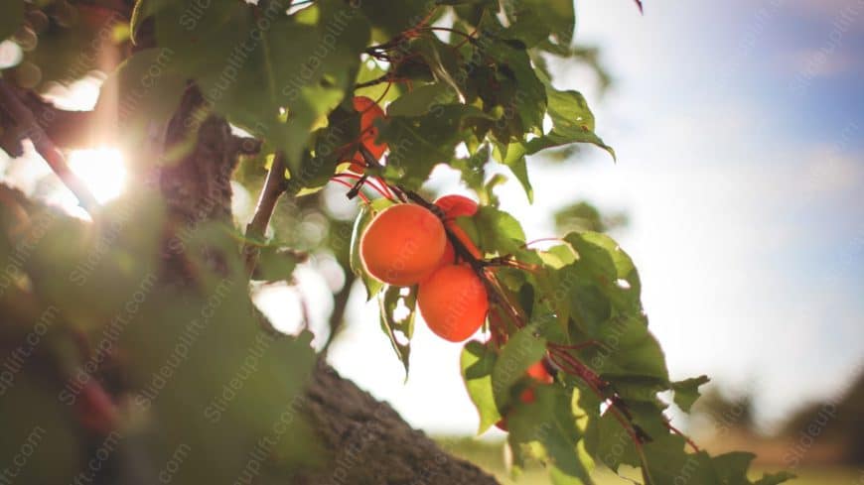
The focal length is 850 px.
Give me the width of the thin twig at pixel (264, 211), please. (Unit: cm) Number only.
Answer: 1.0
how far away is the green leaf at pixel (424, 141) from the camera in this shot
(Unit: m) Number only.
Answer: 0.439
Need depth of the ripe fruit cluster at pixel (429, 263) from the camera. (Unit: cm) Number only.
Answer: 46.1
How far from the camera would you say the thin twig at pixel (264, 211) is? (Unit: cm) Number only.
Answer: 49.0
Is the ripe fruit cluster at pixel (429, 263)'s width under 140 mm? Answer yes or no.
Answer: Yes.
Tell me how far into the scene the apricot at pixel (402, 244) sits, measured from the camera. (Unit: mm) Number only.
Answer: 448
